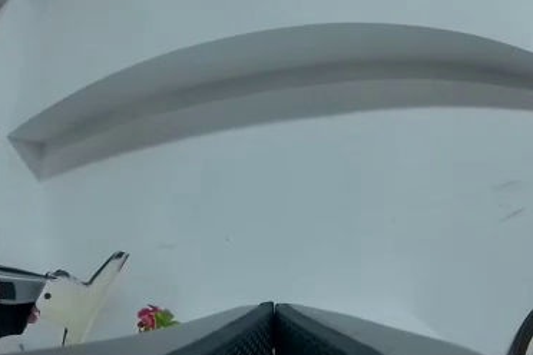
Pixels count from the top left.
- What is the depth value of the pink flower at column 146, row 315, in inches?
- About 17.4 in.
